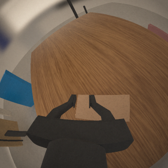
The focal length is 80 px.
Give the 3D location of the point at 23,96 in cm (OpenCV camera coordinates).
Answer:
(-120.2, 25.2, 123.0)

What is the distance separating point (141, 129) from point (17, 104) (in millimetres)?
2991

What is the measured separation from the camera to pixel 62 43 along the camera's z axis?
2.101ft

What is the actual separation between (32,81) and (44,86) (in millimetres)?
215

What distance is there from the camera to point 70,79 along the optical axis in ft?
1.42

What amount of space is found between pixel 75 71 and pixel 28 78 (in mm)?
2404

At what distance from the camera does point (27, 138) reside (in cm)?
128.1

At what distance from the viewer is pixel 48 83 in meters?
0.49

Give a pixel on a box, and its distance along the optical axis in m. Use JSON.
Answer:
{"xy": [107, 101], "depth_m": 0.224}

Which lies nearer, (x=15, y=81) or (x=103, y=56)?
(x=103, y=56)

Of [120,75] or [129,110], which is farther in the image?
[120,75]

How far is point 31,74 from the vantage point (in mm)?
640

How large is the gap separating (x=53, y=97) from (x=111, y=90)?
0.32 m

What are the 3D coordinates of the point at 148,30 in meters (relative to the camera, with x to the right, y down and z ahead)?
(0.508, -0.427, 0.370)

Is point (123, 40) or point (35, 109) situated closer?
point (123, 40)

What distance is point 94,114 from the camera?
0.22m

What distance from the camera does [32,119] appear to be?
142.4cm

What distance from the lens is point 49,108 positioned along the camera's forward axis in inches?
16.30
